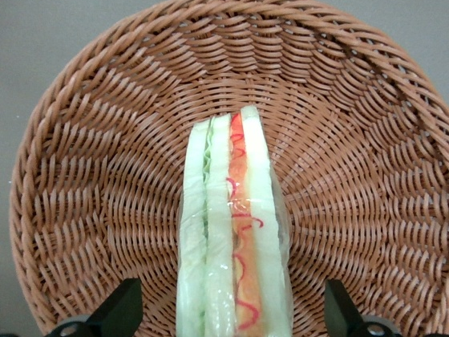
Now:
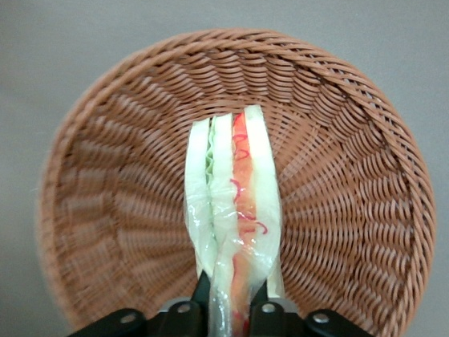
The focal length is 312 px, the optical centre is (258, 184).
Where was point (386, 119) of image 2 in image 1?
[422, 97]
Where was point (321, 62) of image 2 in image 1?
[347, 31]
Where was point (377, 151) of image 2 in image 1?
[409, 137]
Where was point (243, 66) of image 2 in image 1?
[254, 36]
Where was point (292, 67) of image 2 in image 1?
[312, 37]
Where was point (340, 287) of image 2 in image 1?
[360, 294]
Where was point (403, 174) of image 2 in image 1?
[441, 163]
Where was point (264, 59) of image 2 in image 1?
[279, 28]
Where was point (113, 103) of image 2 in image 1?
[101, 79]
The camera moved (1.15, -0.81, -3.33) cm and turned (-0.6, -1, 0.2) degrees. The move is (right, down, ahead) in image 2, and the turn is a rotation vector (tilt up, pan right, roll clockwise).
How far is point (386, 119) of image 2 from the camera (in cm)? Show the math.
In image 1: (422, 97)
Lens distortion: small
Corrected for the turn = (422, 97) rotated by (0.6, 1, -0.2) degrees = (429, 92)
Parallax in x = 429 - 386 = 43 px
Pixels from centre = 429 - 258 = 171 px
Depth = (focal length · move right - pixels from centre · move ahead) / parallax = (312 · 1.15 - 171 · (-3.33)) / 43 = (358.8 - (-569.43)) / 43 = 928.23 / 43 = 21.6 cm
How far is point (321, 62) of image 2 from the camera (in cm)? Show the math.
In image 1: (347, 31)
Lens distortion: small
Corrected for the turn = (347, 31) rotated by (0.6, 1, -0.2) degrees = (353, 26)
Parallax in y = 26 - 62 = -36 px
Pixels from centre = 26 - 184 = -158 px
Depth = (focal length · move down - pixels from centre · move ahead) / parallax = (312 · (-0.81) - (-158) · (-3.33)) / (-36) = (-252.72 - 526.14) / (-36) = -778.86 / (-36) = 21.6 cm
